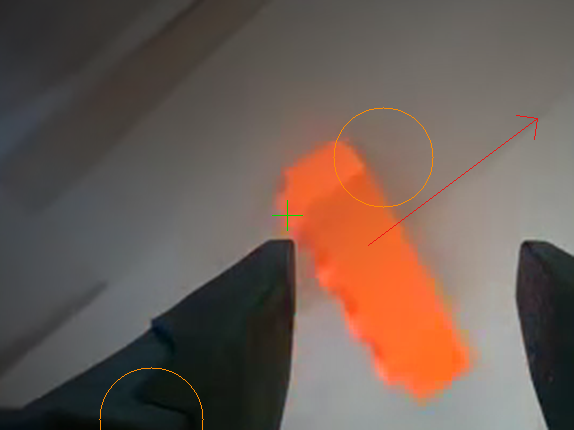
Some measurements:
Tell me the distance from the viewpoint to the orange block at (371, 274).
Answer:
0.192 m.
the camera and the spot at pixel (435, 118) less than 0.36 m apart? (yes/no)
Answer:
Yes.
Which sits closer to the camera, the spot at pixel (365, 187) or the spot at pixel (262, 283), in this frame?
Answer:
The spot at pixel (262, 283).
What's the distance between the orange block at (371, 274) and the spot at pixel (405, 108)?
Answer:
0.050 m.
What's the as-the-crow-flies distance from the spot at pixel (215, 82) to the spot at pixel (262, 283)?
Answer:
0.115 m.
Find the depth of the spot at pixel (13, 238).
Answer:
0.200 m.
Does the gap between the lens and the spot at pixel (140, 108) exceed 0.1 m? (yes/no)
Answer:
Yes.
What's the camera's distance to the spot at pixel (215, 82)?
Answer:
0.192 m.
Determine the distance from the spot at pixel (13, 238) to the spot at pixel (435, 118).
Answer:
0.125 m.
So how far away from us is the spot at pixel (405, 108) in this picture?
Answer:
0.202 m.
